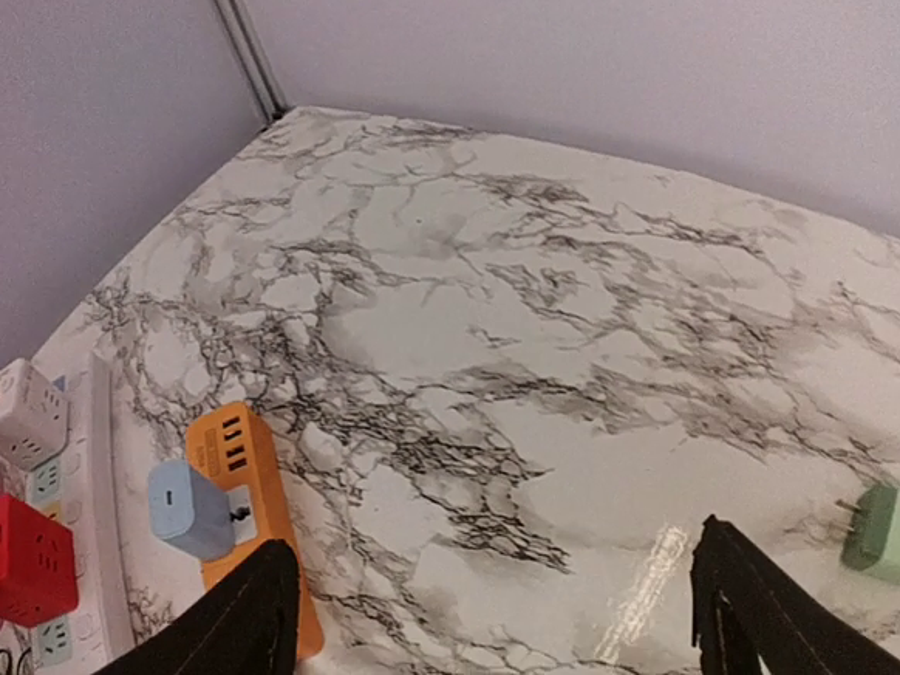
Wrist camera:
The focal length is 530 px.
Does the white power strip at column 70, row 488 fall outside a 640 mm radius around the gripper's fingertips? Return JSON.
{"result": false}
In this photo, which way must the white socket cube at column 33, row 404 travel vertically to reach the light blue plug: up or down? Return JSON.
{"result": "down"}
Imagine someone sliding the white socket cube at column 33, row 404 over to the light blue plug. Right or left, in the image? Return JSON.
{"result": "right"}
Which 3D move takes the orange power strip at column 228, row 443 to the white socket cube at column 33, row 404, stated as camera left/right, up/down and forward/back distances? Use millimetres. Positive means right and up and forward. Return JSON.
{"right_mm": -169, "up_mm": 11, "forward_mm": -4}
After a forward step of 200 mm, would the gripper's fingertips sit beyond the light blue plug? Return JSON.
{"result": true}
